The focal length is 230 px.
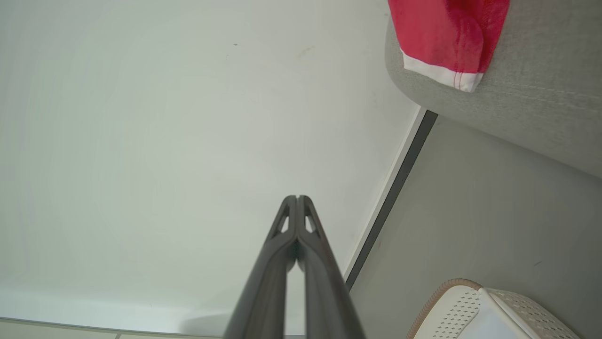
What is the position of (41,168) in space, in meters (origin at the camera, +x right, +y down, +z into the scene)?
(-0.755, -0.058, 0.634)

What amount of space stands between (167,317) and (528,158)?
1336 mm

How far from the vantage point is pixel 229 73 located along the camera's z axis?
1.864 ft

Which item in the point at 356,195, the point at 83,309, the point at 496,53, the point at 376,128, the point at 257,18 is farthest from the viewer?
the point at 83,309

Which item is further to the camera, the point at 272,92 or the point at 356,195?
the point at 356,195

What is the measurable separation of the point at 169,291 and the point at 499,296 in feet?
3.433

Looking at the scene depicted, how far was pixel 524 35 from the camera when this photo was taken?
0.148 metres

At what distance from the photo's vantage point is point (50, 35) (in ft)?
1.604

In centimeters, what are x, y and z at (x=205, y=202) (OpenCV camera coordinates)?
(-30.1, 4.7, 73.9)

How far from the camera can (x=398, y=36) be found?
0.742ft

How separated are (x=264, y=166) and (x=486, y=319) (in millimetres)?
618

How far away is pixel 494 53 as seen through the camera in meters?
0.175

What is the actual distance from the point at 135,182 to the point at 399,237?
85.7cm

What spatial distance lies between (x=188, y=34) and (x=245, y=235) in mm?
606

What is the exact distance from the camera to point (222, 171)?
692 mm

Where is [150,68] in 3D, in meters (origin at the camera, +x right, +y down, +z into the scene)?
(-0.363, -0.290, 0.548)

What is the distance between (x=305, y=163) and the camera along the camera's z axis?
70.2 centimetres

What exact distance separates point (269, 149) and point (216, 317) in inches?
32.61

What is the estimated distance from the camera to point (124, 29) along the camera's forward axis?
1.651 ft

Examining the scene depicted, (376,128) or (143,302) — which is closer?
(376,128)

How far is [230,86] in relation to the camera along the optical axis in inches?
22.95

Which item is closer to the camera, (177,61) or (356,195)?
(177,61)

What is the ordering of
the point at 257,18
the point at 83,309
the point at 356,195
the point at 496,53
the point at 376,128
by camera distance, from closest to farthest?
the point at 496,53
the point at 257,18
the point at 376,128
the point at 356,195
the point at 83,309
